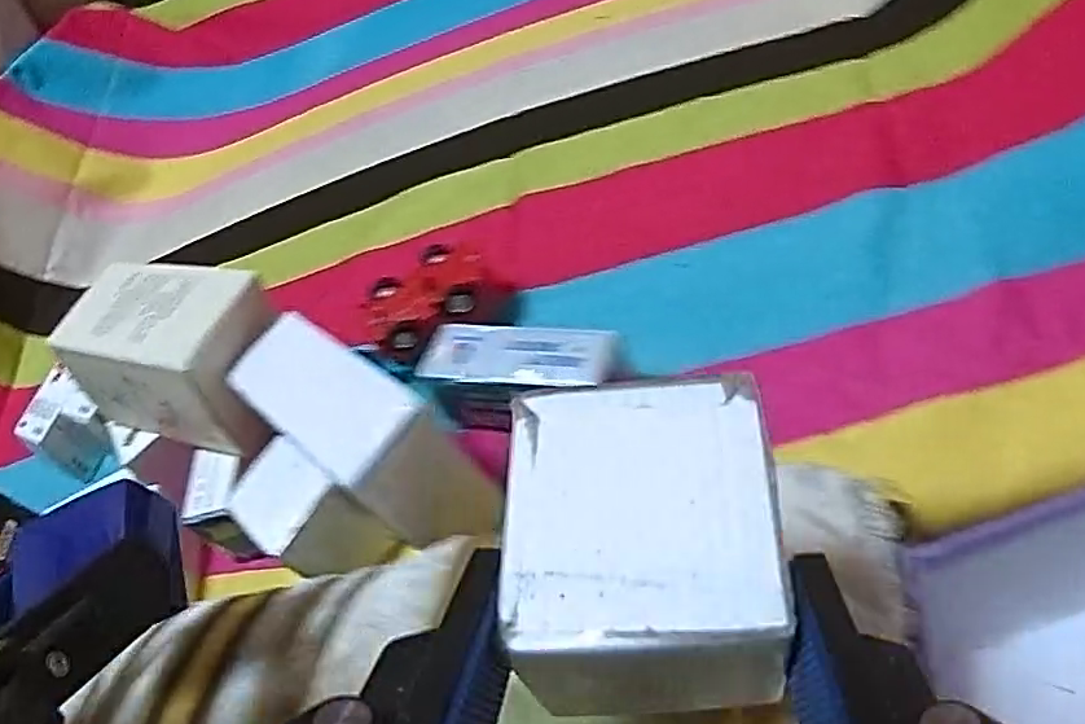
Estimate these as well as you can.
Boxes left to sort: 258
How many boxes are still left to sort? 258 boxes
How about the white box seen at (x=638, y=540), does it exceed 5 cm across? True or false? false
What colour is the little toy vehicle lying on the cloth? Red
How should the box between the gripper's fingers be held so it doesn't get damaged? Grip its sides gently, without crushing it.
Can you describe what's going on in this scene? A gripper is holding a white box in front of a cloth with bold, colourful stripes. Several more boxes are piled to the left, next to a small toy vehicle. Something furry with striped markings lies behind the gripper.
